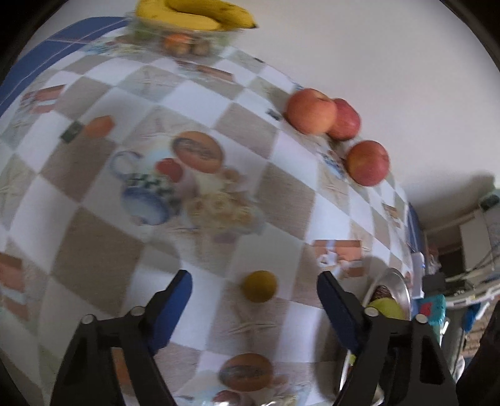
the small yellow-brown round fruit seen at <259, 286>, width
2.8 cm.
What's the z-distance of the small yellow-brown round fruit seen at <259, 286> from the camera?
13.6 cm.
